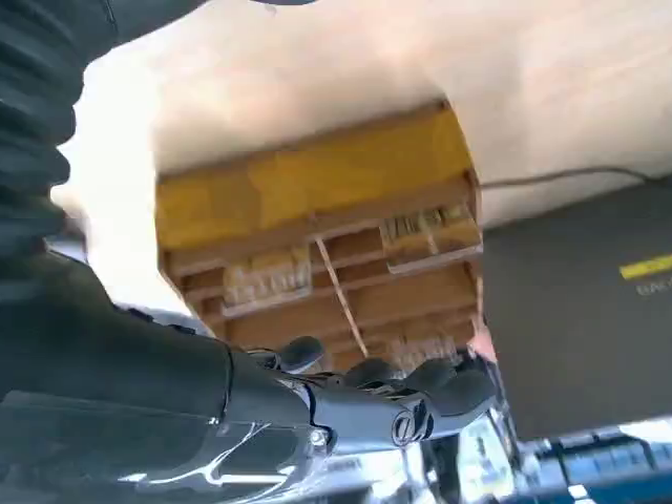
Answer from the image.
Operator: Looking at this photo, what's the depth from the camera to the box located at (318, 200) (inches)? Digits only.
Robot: 11.5
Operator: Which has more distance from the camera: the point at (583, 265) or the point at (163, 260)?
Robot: point at (583, 265)
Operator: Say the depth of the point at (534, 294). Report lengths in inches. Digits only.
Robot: 18.7
